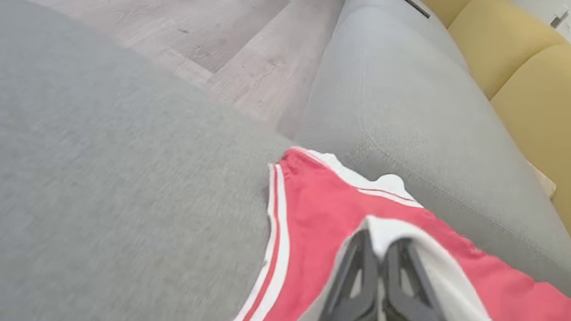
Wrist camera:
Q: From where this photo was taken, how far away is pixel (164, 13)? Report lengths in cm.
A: About 140.4 cm from the camera.
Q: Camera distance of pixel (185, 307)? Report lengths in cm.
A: I'd estimate 21.3 cm.
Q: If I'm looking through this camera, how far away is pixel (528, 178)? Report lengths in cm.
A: The camera is 86.0 cm from pixel (528, 178).
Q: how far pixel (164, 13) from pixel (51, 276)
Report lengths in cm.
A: It comes to 132.2 cm.
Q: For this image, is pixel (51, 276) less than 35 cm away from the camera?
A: Yes.
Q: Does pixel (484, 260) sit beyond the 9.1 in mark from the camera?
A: Yes.
